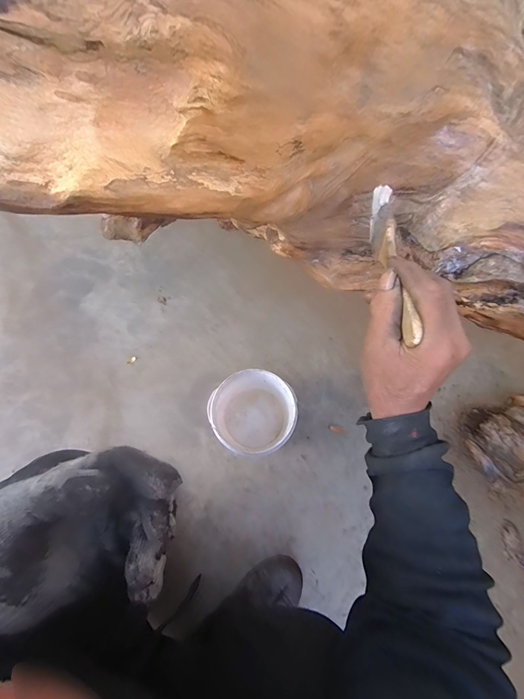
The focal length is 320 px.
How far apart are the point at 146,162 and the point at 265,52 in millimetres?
101

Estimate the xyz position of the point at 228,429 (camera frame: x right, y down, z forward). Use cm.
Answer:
(-7.5, 17.8, 69.9)

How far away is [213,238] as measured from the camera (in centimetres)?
88.2

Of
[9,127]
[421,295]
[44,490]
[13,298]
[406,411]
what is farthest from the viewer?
[13,298]

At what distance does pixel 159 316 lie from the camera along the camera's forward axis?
80.3 cm

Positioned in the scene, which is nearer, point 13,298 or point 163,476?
point 163,476

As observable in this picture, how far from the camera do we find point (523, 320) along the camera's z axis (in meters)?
0.459

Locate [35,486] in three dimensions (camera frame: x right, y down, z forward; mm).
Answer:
(-147, 89, 205)

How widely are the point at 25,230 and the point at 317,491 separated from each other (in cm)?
105.9

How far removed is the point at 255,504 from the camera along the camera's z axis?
2.252 ft

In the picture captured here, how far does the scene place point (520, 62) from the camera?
0.299m

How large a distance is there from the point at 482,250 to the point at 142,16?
344 mm

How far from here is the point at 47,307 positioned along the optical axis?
0.794 metres

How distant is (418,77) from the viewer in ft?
0.889

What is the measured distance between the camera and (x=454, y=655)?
0.758ft

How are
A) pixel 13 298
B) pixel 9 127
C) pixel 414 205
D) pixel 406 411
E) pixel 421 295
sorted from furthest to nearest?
1. pixel 13 298
2. pixel 414 205
3. pixel 406 411
4. pixel 421 295
5. pixel 9 127

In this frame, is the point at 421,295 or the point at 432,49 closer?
the point at 421,295

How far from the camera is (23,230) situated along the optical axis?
90.6 cm

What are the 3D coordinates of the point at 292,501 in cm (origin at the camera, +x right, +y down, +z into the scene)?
(6.8, 33.5, 69.4)

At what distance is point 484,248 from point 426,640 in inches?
13.90

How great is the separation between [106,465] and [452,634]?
288mm

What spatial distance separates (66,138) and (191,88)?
0.255ft

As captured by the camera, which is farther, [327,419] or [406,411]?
[327,419]
